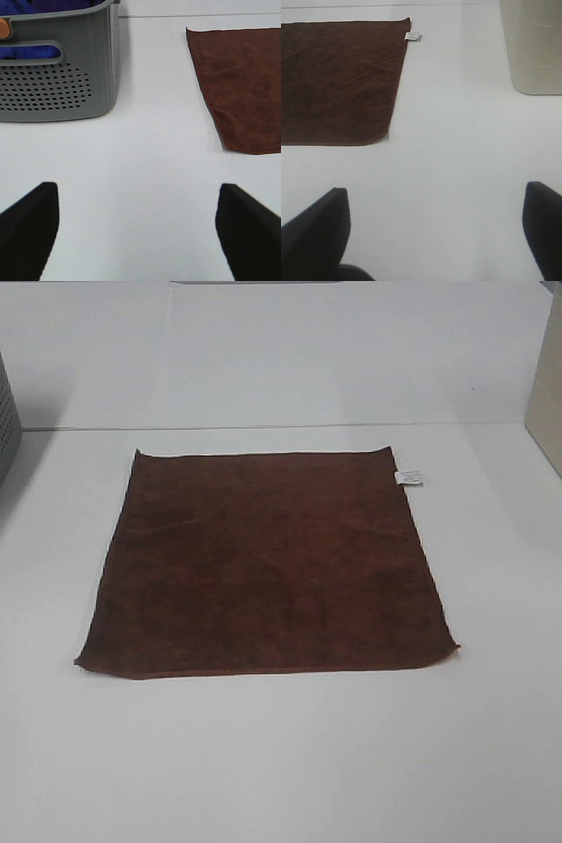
Operator: left/right + up/down from the gripper axis to the bin located at (561, 47)
Robot: 17.3 cm to the right, then 3.7 cm up.
Operator: What's the forward offset of the bin located at (561, 47) from the fingertips along the tool axis?
Robot: 29.2 cm.
